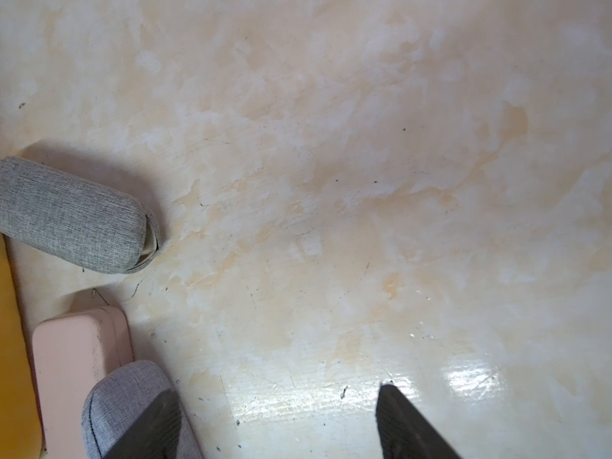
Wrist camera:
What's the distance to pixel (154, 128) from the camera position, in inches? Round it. 9 inches
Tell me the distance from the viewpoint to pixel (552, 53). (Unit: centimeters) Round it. 19 centimeters
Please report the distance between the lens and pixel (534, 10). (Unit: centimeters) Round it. 20 centimeters
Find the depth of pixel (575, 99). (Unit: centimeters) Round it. 19 centimeters
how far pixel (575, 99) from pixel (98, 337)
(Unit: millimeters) 342 millimeters
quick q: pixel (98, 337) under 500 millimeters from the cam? Yes
